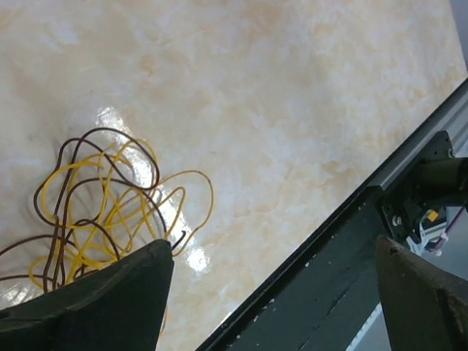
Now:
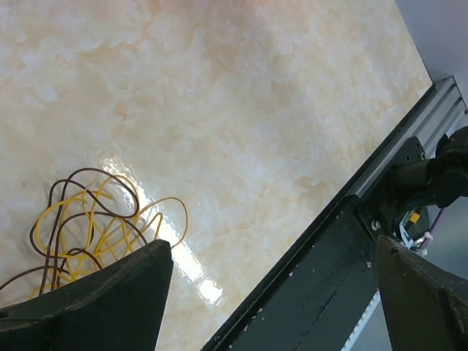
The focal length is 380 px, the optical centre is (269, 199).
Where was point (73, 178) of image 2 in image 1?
[88, 138]
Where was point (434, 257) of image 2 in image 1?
[446, 258]
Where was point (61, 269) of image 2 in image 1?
[66, 240]
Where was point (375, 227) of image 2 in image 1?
[396, 223]
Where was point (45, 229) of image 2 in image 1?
[51, 193]
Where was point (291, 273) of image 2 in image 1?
[307, 264]
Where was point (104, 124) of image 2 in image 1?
[127, 78]
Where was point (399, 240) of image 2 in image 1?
[417, 238]
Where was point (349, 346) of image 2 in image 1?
[355, 344]
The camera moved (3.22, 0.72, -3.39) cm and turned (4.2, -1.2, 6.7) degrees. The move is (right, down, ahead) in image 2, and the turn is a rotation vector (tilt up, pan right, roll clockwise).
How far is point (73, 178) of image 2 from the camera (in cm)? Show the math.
In image 1: (88, 138)
Lens distortion: small
Corrected for the turn = (88, 138) rotated by (-4.2, 1.2, -6.7) degrees = (95, 187)
Parallax in x = 95 - 73 = 22 px
Pixels from centre = 95 - 269 = -174 px
Depth = (focal length · move right - pixels from centre · move ahead) / parallax = (380 · 3.22 - (-174) · (-3.39)) / 22 = (1223.6 - 589.86) / 22 = 633.74 / 22 = 28.8 cm
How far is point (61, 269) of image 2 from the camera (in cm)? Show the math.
In image 1: (66, 240)
Lens distortion: small
Corrected for the turn = (66, 240) rotated by (-4.2, 1.2, -6.7) degrees = (81, 291)
Parallax in y = 291 - 269 = 22 px
Pixels from centre = 291 - 199 = 92 px
Depth = (focal length · move down - pixels from centre · move ahead) / parallax = (380 · 0.72 - 92 · (-3.39)) / 22 = (273.6 - (-311.88)) / 22 = 585.48 / 22 = 26.6 cm
